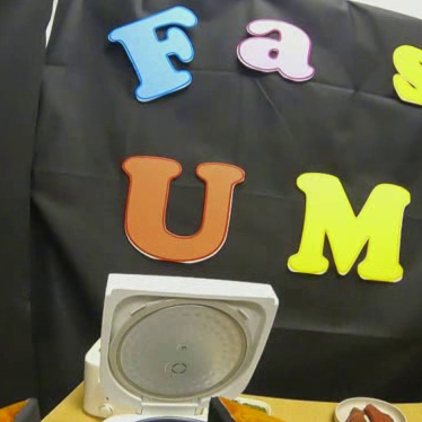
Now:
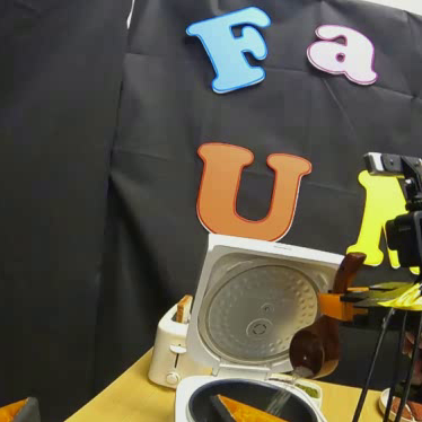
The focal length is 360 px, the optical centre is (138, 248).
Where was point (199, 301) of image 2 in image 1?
[107, 344]
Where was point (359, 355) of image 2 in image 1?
[311, 367]
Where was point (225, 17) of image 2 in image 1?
[149, 19]
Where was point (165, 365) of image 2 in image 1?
[97, 397]
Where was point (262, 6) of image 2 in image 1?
[189, 4]
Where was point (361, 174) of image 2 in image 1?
[300, 177]
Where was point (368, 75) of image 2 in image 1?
[304, 70]
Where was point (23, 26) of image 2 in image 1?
out of view
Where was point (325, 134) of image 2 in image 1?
[259, 138]
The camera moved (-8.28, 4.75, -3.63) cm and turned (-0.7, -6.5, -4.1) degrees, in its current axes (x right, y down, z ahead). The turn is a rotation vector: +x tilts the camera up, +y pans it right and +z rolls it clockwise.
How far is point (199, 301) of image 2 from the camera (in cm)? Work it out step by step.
In image 1: (107, 344)
Lens distortion: too large to triangulate
Depth by eye ≈ 48.2 cm
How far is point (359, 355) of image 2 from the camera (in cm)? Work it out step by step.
In image 1: (311, 367)
Lens distortion: too large to triangulate
Depth by eye ≈ 80.5 cm
